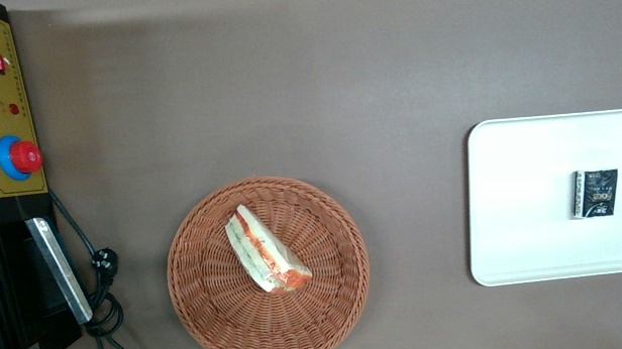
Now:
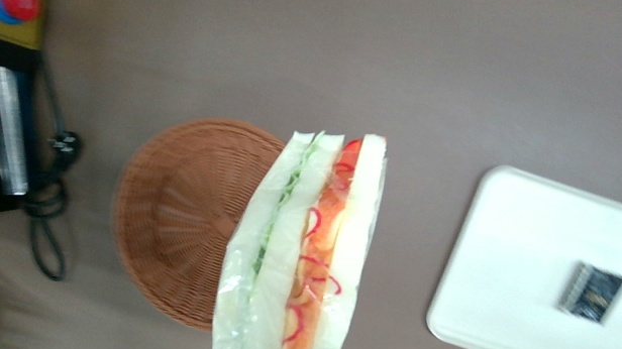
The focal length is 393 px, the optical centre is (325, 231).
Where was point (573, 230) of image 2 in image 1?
[556, 149]
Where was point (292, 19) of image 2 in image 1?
[255, 75]
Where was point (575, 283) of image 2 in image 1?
[577, 192]
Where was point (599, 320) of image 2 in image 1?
[609, 212]
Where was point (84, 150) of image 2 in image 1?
[119, 261]
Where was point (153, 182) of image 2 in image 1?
[194, 260]
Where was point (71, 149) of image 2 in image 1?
[109, 264]
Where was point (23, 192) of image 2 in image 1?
[90, 316]
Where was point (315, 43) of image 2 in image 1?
[283, 87]
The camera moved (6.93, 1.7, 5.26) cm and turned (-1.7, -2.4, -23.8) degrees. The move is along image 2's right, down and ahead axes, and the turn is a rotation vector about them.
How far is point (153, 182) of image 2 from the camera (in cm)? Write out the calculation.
In image 1: (194, 260)
Lens distortion: small
With the camera's turn undone = (194, 260) rotated by (1.7, 2.4, 23.8) degrees = (213, 197)
Shift in x = 213 - 153 = 60 px
Pixels from centre = 213 - 325 = -112 px
Depth = (focal length * move right - pixels from centre * move ahead) / shift = (393 * 6.93 - (-112) * 5.26) / 60 = (2723.49 - (-589.12)) / 60 = 3312.61 / 60 = 55.2 cm
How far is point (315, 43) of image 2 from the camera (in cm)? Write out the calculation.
In image 1: (283, 87)
Lens distortion: small
With the camera's turn undone = (283, 87) rotated by (1.7, 2.4, 23.8) degrees = (363, 73)
Shift in x = 363 - 315 = 48 px
Pixels from centre = 363 - 325 = 38 px
Depth = (focal length * move right - pixels from centre * move ahead) / shift = (393 * 6.93 - 38 * 5.26) / 48 = (2723.49 - 199.88) / 48 = 2523.61 / 48 = 52.6 cm
